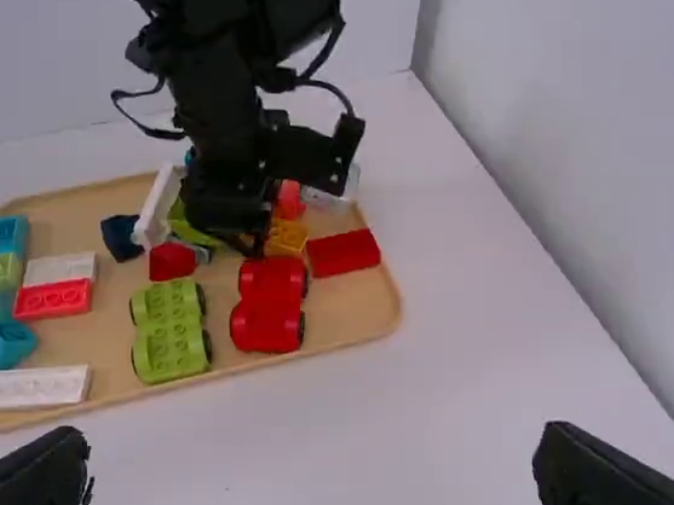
For someone standing opposite the camera and facing it, is the green car near <171, 332> to their right or left of the long white block near <26, 389>? Answer: Left.
If the green car near <171, 332> shifted slightly left in the frame, would the horizontal distance between the green car near <171, 332> and the long white block near <26, 389> shrink? Answer: Yes.
Turning the image 90 degrees counterclockwise, in which half would the teal block near <6, 342> land, top or bottom? Answer: Bottom.
If the camera had to dodge the teal block near <6, 342>, which way should it dodge, left or right? Answer: Right.
Which way should a virtual pan shift the view, left or right, so that the red block near <53, 299> drifts toward the edge? Answer: Right.
